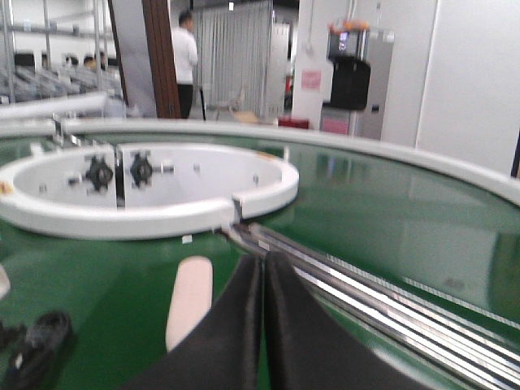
In the end effector's own frame, reaching the broom at x=188, y=301 takes a move of 6.3 cm left, 16.7 cm down and 20.6 cm forward.
